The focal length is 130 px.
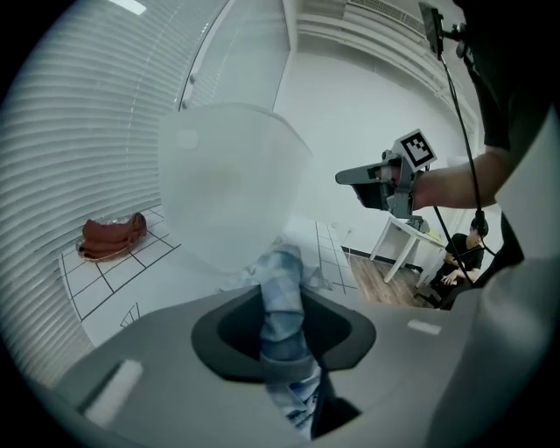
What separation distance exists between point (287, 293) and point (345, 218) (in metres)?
1.906

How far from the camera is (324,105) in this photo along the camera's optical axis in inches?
48.24

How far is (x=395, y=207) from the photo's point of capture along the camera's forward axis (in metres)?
0.207

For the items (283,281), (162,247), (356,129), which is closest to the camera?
(283,281)

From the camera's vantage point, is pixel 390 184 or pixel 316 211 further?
pixel 316 211

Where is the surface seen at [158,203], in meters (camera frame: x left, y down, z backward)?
(0.441, -0.069, -0.381)

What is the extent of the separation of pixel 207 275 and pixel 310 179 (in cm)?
161.2

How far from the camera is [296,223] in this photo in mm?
505

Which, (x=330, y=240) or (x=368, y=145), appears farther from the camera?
(x=368, y=145)

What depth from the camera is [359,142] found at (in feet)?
4.386

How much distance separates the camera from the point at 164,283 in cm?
15.7

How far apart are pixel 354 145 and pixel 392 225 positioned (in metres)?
1.286

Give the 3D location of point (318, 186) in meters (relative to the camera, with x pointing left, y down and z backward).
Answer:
(-0.509, -0.455, -1.621)

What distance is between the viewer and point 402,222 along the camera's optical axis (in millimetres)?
1389

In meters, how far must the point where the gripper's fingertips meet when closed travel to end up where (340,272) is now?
0.249

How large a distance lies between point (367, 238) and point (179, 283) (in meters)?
2.236

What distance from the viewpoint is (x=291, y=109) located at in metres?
1.274

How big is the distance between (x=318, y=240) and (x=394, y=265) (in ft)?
5.629

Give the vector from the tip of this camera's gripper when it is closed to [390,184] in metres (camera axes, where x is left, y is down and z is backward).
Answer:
(-0.212, -0.129, -0.099)

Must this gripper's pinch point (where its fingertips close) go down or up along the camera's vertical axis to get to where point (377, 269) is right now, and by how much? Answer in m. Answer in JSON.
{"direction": "down", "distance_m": 0.660}

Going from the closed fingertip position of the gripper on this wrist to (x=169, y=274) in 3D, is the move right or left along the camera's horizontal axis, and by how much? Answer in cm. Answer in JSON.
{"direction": "left", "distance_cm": 19.2}

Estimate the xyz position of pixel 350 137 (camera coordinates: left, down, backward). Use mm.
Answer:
(-869, -1034, -1334)

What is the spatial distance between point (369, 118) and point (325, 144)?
0.716 m

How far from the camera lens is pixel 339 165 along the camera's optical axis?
1487 millimetres

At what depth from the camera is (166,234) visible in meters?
0.256

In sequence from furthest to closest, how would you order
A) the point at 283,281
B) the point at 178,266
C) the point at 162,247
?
the point at 162,247 > the point at 178,266 > the point at 283,281
